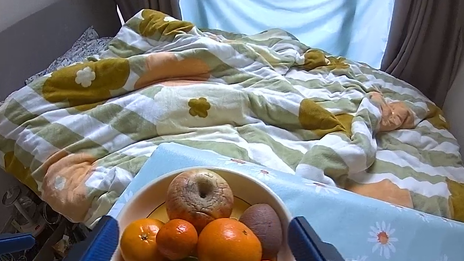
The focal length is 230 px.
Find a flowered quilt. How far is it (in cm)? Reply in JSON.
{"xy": [268, 99], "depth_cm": 66.0}
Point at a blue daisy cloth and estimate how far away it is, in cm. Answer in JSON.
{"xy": [391, 239], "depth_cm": 21.7}
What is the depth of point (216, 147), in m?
0.563
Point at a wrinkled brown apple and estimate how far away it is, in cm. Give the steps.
Location: (199, 196)
Endpoints: (169, 185), (230, 214)
Size in pixels = √((230 - 169)² + (214 - 185)²) = 68 px
Physical size ≈ 6.7 cm
Depth = focal length × physical size / size in pixels = 230 × 6.7 / 68 = 22.7 cm
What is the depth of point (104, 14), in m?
1.163
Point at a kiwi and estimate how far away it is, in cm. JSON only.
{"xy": [260, 219], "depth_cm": 22.2}
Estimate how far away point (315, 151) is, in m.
0.469
